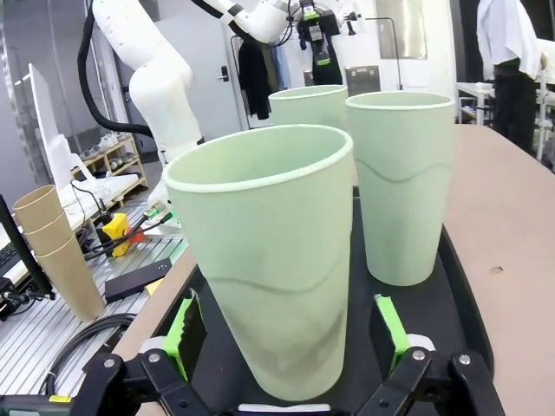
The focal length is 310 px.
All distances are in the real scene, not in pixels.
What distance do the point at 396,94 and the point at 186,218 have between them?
0.222 m

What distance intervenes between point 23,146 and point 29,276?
7.429 feet

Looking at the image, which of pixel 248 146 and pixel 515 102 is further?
pixel 515 102

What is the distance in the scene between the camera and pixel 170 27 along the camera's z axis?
3512mm

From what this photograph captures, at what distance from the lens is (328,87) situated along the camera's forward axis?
0.346 meters

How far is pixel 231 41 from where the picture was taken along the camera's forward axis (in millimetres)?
3529

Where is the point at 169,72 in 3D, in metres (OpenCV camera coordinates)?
(-0.224, -0.289, 0.557)

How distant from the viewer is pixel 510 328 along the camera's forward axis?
0.644ft

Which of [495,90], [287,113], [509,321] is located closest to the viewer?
[509,321]

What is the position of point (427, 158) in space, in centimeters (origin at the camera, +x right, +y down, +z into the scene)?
(10.1, -4.1, 20.0)

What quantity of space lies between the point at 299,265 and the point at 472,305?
176 mm

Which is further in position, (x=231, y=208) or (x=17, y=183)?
(x=17, y=183)

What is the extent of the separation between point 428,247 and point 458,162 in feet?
1.124

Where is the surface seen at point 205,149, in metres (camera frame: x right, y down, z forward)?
(-0.041, -0.036, 0.163)

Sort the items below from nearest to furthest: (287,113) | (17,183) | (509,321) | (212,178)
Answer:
(212,178) < (509,321) < (287,113) < (17,183)

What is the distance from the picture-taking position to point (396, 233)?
0.239 metres

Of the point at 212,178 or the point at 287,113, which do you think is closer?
the point at 212,178

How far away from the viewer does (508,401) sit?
14.4 centimetres

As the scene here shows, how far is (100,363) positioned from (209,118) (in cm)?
426.3

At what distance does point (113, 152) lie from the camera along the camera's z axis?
2.901 metres

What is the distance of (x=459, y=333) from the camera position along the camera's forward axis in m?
0.205

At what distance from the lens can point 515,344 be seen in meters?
0.181

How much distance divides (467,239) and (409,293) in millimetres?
117
